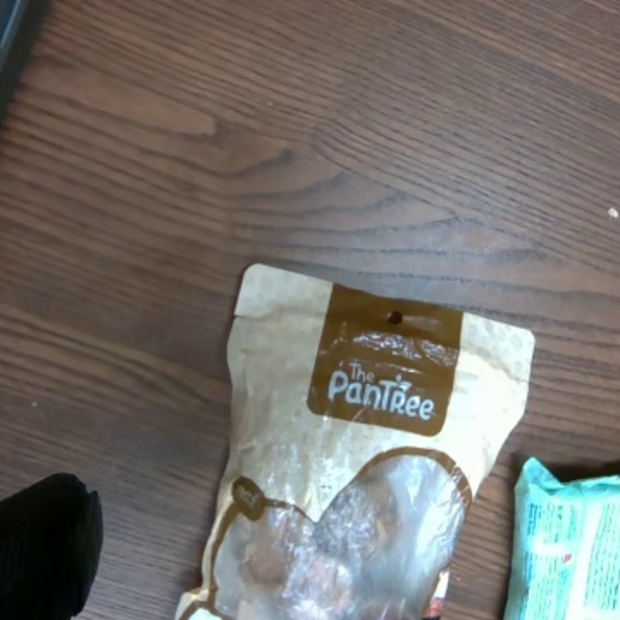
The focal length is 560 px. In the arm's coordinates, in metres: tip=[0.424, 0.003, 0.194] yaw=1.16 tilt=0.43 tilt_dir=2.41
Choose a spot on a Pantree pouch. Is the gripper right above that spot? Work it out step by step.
Pantree pouch: at (381, 381)
Where the gripper would land: (307, 364)
Offset right in the picture ≈ 0.035 m
Offset up in the picture ≈ -0.008 m
Picture right, in the arm's axes = (cos(yaw), sin(yaw)) = (cos(1.16), sin(1.16)) = (0.399, 0.917)
Picture up, in the arm's axes = (-sin(yaw), cos(yaw)) = (-0.917, 0.399)
Move = offset right · picture right + offset up · picture up = 0.035 · (0.399, 0.917) + (-0.008) · (-0.917, 0.399) = (0.021, 0.029) m
New position = tip + move = (0.424, 0.003) + (0.021, 0.029) = (0.445, 0.032) m
Distance to move = √(0.021² + 0.029²) = 0.036 m
Lined up (within 0.02 m)? 0.036 ≥ 0.02, so no
